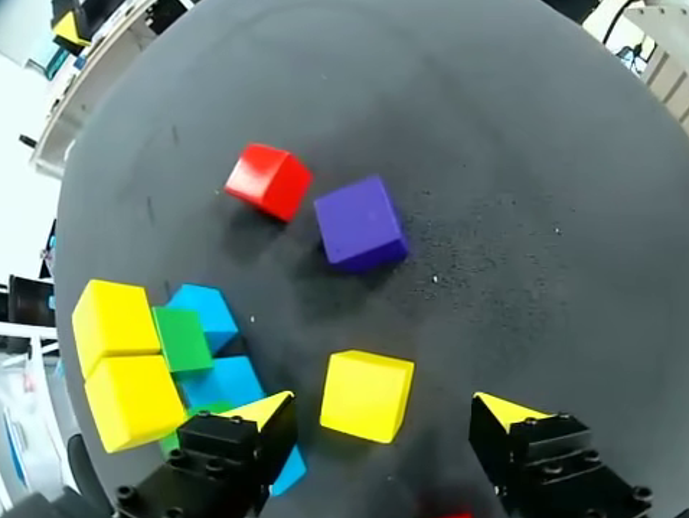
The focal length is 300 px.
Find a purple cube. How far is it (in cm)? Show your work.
Pixel: (361, 222)
Edges: (322, 242), (397, 214)
Apparent size = √((397 − 322)² + (242 − 214)²) = 80 px
Physical size ≈ 3.3 cm
Distance = focal length × physical size ÷ apparent size = 300 × 3.3 ÷ 80 = 12.4 cm
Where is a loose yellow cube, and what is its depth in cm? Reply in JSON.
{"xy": [366, 396], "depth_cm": 11.1}
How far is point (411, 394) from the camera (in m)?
0.136
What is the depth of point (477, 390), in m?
0.130
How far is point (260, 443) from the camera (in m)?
0.073
